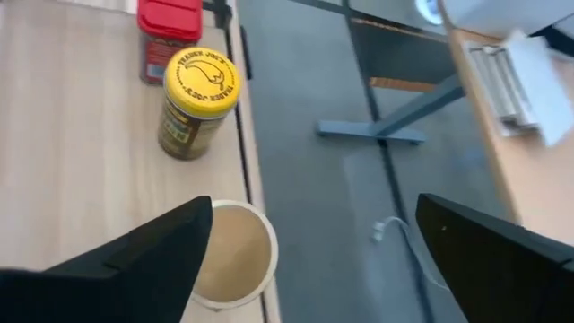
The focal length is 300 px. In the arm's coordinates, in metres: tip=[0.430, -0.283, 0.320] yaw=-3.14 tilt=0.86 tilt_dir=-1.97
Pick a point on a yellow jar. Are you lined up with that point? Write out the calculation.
Yellow jar: pixel (200, 77)
Spot straight below the gripper: (251, 238)
Offset right in the image ≈ -0.042 m
Offset up in the image ≈ 0.097 m
Image right, in the arm's axes = (cos(yaw), sin(yaw)) = (cos(-3.14), sin(-3.14)) = (-1.000, -0.002)
Image up, in the arm's axes = (-sin(yaw), cos(yaw)) = (0.002, -1.000)
Move = offset right * image right + offset up * image up = -0.042 * (-1.000, -0.002) + 0.097 * (0.002, -1.000) = (0.042, -0.097) m
New position = tip + move = (0.430, -0.283) + (0.042, -0.097) = (0.472, -0.380) m
Distance to move = sqrt(0.042^2 + (-0.097)^2) = 0.106 m
Lined up (within 0.02 m)? 0.106 >= 0.02, so no
